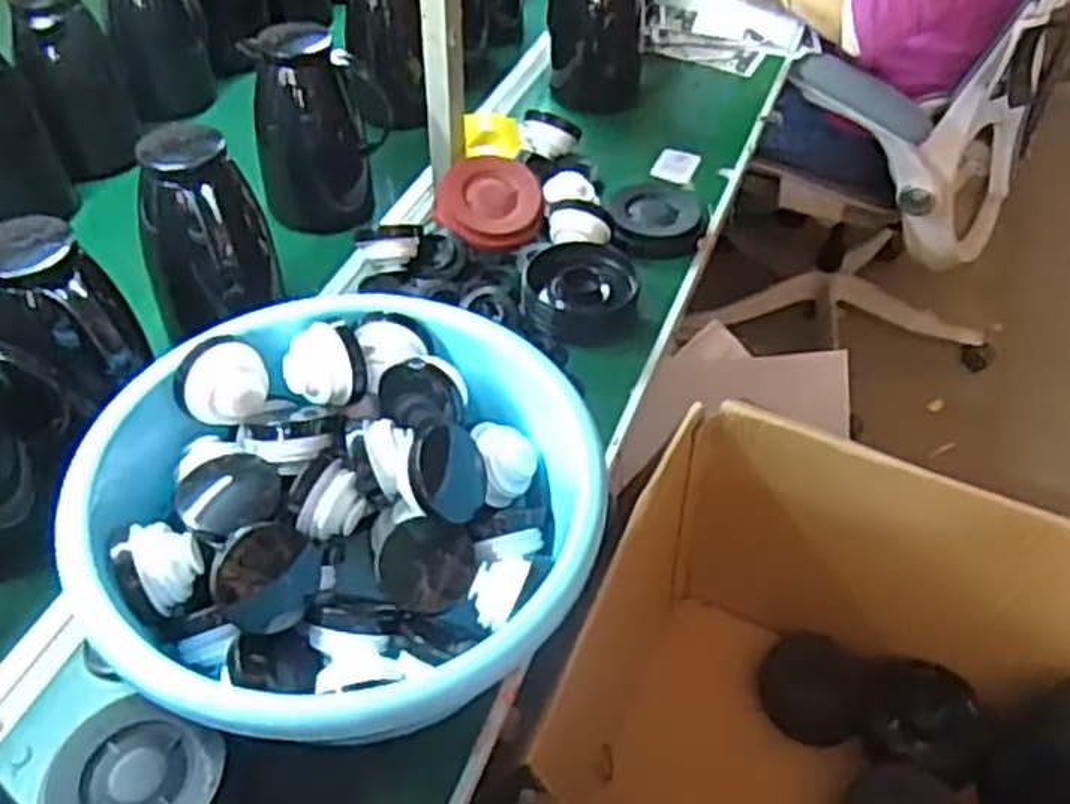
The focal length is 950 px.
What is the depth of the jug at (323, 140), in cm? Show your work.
Endpoints: (302, 21), (343, 232)
Actual size ≈ 22.7 cm
Apparent size = sqrt((343 - 302)^2 + (232 - 21)^2) = 215 px
Depth = focal length * actual size / apparent size = 950 * 22.7 / 215 = 100.3 cm
